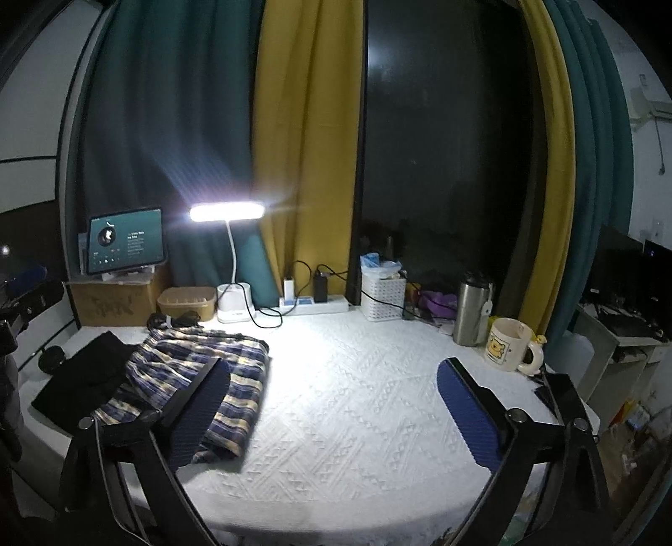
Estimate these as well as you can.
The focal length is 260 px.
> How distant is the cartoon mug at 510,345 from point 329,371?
The distance from point 329,371 to the cartoon mug at 510,345 is 37.1 centimeters.
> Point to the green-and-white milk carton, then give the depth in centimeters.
The camera can't see the green-and-white milk carton from here.
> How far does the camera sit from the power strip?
The image puts the power strip at a depth of 70.0 centimeters.
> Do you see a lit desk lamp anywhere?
yes
